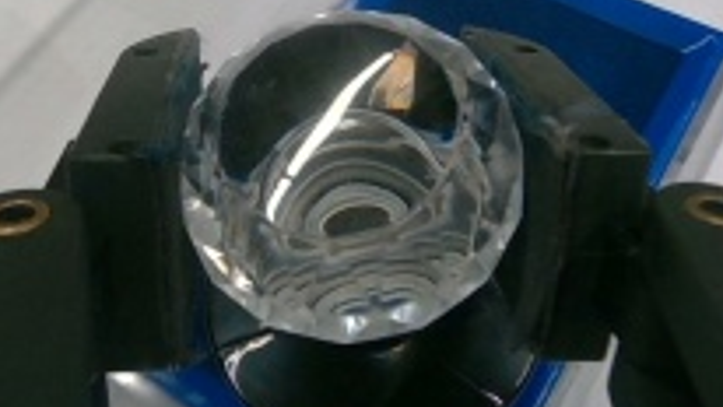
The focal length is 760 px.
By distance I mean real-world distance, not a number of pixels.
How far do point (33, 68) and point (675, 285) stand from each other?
0.179 m

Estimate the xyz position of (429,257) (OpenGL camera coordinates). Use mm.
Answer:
(7, -6, -84)

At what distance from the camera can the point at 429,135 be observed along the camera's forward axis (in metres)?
0.087

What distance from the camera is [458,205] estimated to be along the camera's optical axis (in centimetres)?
8.5

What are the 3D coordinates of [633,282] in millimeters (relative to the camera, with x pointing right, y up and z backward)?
(29, -8, -85)

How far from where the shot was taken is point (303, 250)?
0.082 m

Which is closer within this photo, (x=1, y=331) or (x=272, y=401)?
(x=1, y=331)

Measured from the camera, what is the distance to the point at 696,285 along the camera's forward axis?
7.0 cm

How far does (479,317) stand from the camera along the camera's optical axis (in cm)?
10.1

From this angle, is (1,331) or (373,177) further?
(373,177)

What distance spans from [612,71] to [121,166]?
0.132 metres

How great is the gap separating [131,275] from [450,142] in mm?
38

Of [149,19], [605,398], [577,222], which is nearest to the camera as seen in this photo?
[577,222]

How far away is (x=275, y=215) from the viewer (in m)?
0.083

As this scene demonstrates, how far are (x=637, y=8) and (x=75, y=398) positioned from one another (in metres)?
0.164

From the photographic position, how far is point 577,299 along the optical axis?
8.9 cm

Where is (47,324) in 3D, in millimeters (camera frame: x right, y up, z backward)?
(-26, -10, -61)

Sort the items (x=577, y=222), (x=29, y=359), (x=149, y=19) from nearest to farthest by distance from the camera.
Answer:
(x=29, y=359) < (x=577, y=222) < (x=149, y=19)

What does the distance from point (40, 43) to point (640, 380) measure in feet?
0.591

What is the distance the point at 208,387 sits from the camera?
0.149 m

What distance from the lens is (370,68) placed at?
0.088m

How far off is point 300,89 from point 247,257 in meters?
0.021
